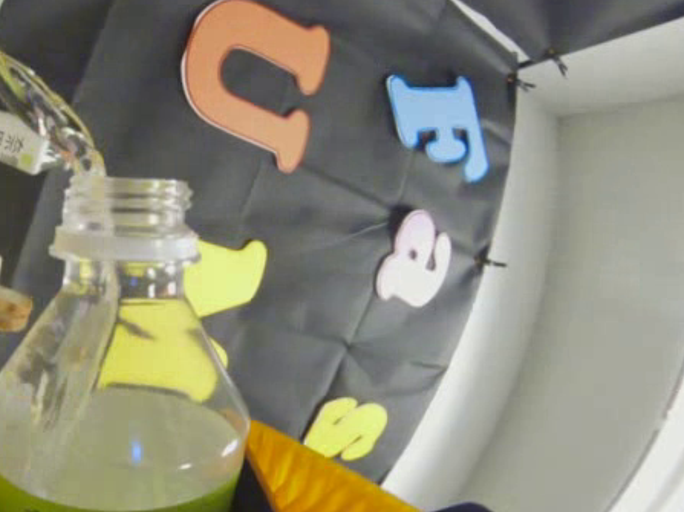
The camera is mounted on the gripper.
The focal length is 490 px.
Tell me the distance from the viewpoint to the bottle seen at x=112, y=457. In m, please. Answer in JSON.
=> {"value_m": 0.085}
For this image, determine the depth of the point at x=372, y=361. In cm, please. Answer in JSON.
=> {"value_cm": 114.1}
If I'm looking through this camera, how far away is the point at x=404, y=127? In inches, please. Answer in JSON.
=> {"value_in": 42.0}
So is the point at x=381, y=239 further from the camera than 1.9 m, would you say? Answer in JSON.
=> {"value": false}
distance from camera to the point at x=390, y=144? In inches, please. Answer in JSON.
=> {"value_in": 41.4}
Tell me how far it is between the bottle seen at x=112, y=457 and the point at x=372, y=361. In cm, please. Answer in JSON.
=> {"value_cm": 108.8}
